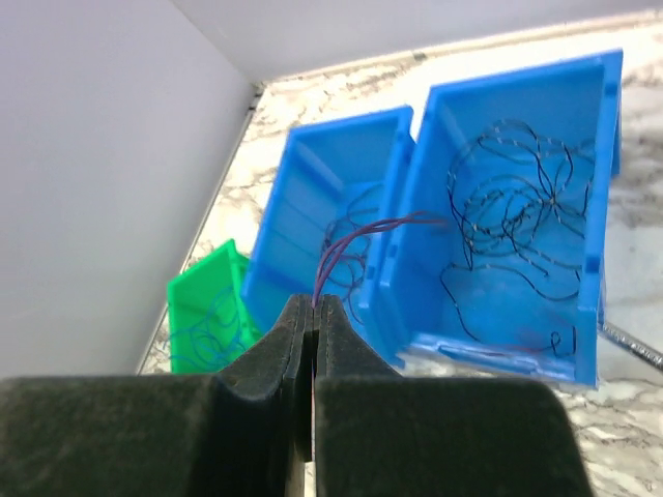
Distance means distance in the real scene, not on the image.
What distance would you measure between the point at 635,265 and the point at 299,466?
1.211ft

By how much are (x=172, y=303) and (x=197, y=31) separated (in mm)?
482

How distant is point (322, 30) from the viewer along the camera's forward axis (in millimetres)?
611

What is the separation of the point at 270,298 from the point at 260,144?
0.346 meters

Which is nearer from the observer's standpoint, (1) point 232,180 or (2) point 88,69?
(2) point 88,69

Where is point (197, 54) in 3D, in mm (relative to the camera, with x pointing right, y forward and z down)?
(-237, 699, -340)

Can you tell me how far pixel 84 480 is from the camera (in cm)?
2.9

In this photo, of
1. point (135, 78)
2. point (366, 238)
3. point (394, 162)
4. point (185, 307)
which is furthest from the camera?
point (135, 78)

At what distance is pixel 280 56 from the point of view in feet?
2.292

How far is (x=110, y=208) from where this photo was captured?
61.4cm

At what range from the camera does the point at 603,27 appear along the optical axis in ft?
1.439

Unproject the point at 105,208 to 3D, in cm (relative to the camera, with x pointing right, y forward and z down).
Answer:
(-34.5, 60.8, -6.4)

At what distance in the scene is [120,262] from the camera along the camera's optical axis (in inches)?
24.98

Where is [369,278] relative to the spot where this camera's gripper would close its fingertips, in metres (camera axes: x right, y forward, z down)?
(0.035, 0.188, 0.003)

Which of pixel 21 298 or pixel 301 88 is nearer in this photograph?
pixel 21 298

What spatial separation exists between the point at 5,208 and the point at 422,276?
0.526m

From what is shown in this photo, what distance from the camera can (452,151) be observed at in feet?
1.324

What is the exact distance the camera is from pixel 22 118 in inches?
20.34

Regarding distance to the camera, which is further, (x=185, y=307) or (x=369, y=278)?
(x=185, y=307)

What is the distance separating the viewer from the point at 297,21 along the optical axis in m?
0.609

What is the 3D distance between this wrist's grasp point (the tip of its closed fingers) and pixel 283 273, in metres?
0.303

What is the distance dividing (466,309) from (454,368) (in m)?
0.057

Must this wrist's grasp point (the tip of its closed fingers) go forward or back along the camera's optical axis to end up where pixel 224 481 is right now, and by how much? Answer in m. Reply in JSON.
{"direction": "back", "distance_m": 0.109}

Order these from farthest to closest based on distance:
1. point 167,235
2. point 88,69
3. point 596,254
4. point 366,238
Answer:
1. point 167,235
2. point 88,69
3. point 366,238
4. point 596,254

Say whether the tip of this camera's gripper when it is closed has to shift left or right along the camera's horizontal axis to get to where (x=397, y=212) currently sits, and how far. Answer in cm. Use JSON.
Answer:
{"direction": "right", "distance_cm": 6.1}

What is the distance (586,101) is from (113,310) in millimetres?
668

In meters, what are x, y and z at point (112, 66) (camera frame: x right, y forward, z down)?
(-0.328, 0.594, -0.272)
